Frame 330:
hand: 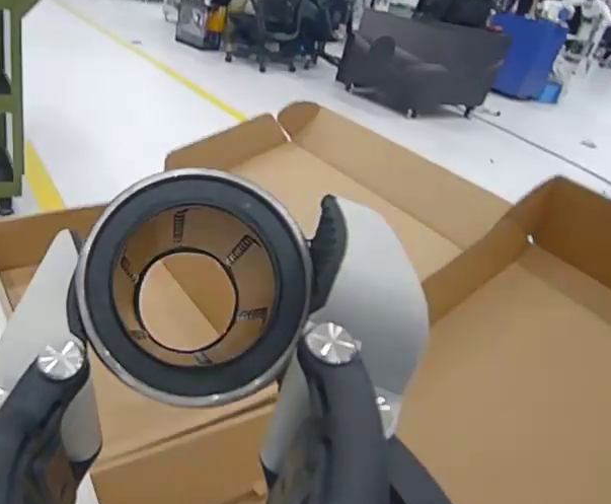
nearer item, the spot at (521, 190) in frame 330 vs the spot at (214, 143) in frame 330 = spot at (214, 143) in frame 330
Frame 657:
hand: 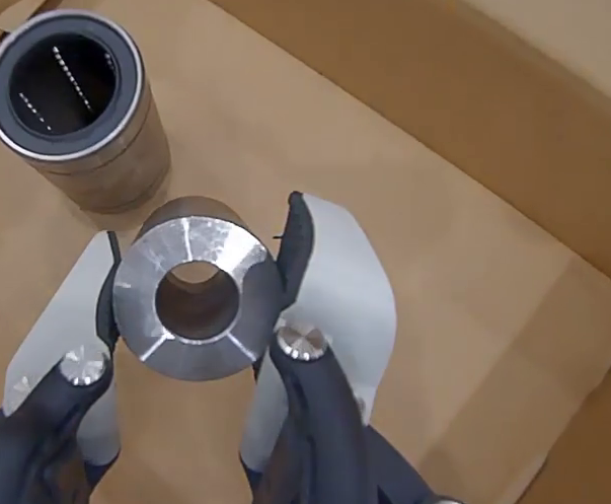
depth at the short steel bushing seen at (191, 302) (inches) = 4.7
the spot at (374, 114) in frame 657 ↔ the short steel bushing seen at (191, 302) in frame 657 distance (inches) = 5.0
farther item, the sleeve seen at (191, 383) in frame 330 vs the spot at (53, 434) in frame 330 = sleeve seen at (191, 383) in frame 330
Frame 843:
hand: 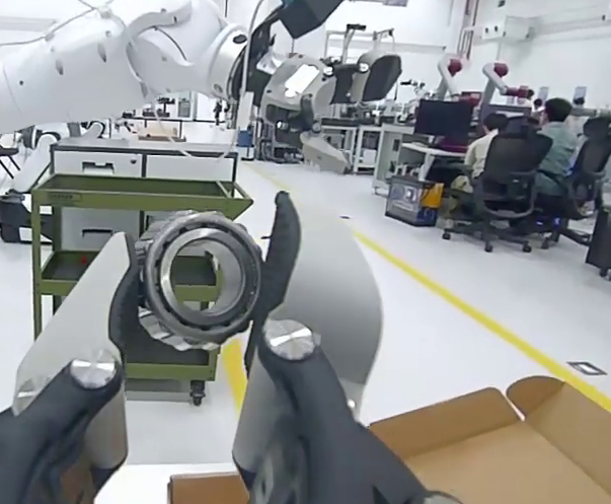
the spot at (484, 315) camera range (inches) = 109.8
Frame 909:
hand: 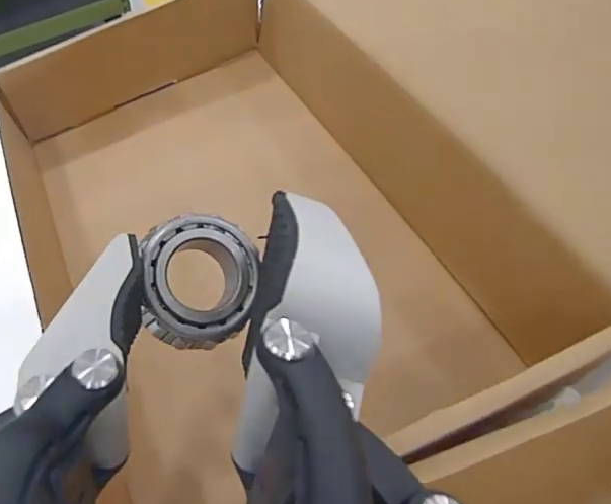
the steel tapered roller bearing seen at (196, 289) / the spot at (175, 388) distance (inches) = 2.2
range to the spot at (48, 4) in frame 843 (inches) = 209.1
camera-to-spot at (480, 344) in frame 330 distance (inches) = 15.6
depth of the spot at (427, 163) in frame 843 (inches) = 165.0
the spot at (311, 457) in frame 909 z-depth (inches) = 2.9
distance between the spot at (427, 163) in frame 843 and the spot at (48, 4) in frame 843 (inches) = 191.6
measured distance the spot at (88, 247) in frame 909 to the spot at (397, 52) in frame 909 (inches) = 8.6
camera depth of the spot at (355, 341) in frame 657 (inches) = 3.9
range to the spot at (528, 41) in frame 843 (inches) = 252.1
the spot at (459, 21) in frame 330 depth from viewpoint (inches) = 136.8
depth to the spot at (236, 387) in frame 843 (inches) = 72.9
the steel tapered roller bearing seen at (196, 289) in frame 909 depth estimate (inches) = 10.8
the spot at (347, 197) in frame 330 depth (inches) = 22.9
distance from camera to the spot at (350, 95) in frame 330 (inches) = 148.6
